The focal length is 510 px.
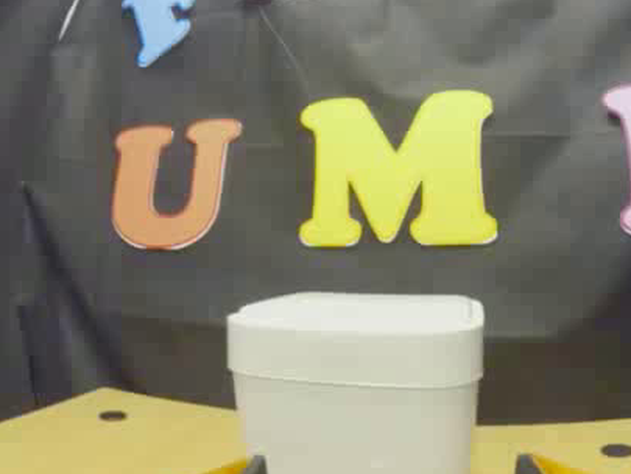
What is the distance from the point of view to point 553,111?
0.769 m

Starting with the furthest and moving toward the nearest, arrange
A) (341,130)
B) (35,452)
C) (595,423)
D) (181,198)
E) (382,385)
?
(181,198)
(341,130)
(595,423)
(35,452)
(382,385)

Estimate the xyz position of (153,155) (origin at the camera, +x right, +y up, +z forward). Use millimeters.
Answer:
(-360, 201, 1037)

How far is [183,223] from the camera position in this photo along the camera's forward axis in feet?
3.245

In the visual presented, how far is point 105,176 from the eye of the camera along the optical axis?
3.490ft

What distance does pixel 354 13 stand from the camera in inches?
36.61

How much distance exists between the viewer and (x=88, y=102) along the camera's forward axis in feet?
3.587

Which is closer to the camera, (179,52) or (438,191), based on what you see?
(438,191)

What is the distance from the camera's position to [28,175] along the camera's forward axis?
107.8 cm

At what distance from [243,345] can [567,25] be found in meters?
0.847

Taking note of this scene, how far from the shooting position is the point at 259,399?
36.8 cm

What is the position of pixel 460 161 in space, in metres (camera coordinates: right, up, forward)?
(0.247, 0.150, 0.826)

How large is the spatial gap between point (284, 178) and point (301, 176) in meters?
0.034

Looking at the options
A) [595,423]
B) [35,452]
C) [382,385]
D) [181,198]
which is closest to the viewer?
[382,385]

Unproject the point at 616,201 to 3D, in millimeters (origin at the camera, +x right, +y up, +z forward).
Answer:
(485, 69, 701)

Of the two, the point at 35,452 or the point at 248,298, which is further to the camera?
the point at 248,298

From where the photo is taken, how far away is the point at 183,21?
1.068m

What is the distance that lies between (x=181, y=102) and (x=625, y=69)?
2.960 feet

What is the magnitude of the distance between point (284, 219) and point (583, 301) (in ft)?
1.835

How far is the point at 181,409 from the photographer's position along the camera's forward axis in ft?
2.908

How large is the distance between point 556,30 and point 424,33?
0.843 ft

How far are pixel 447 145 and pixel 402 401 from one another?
61.7cm
